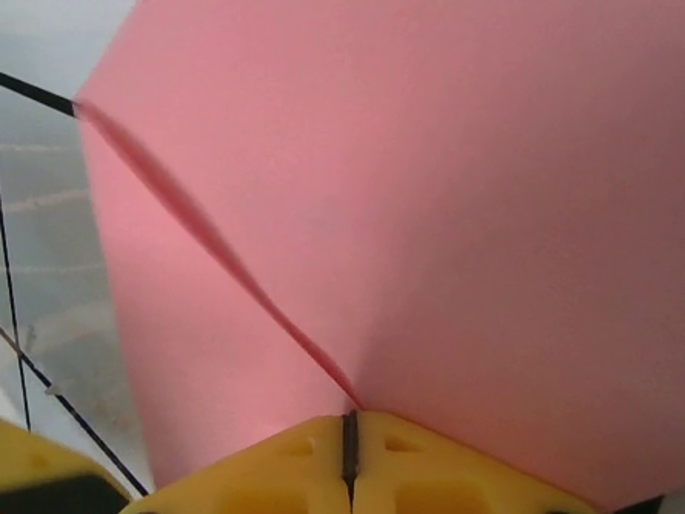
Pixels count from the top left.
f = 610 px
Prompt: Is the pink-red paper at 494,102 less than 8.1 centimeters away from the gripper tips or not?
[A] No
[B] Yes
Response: B

